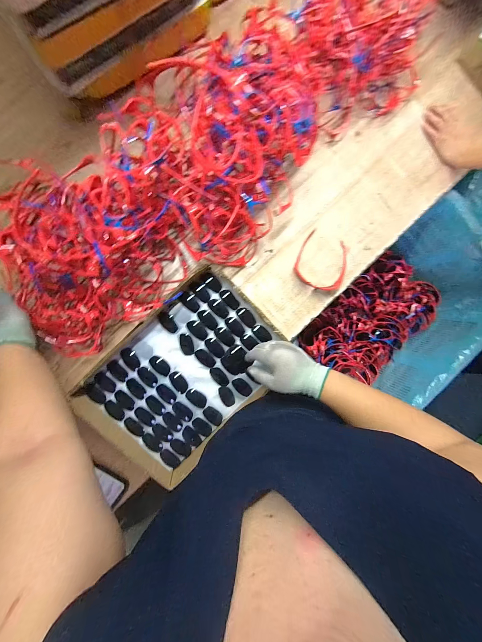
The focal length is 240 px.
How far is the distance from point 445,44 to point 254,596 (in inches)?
45.37

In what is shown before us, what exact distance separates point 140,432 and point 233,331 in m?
0.326

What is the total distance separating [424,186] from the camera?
0.640 metres

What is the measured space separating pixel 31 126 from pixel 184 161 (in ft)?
1.265

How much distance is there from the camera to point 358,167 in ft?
2.059

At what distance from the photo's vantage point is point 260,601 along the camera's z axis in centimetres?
17.6

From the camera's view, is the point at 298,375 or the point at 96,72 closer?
the point at 298,375

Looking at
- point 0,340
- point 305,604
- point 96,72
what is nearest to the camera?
point 305,604

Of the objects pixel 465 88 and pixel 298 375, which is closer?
pixel 298 375

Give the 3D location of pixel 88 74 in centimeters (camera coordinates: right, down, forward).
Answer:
(-30.7, -49.8, 48.9)

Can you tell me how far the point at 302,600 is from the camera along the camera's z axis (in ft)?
0.562

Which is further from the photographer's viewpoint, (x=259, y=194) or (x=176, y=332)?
(x=176, y=332)

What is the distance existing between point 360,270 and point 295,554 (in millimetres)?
607

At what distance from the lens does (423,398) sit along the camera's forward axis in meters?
0.734

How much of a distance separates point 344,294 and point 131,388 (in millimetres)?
797

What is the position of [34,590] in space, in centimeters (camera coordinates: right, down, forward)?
(-16.2, 21.2, 19.1)

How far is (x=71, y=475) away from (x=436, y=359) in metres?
0.976

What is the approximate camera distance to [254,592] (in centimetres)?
18.2

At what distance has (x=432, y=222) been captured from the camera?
2.657 feet

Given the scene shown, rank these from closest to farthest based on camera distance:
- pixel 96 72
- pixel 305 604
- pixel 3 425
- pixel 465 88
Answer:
pixel 305 604 < pixel 3 425 < pixel 96 72 < pixel 465 88

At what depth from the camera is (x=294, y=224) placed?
0.614 metres

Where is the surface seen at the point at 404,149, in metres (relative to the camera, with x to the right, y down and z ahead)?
(0.427, -0.449, 0.636)

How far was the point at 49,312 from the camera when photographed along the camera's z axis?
0.466 meters
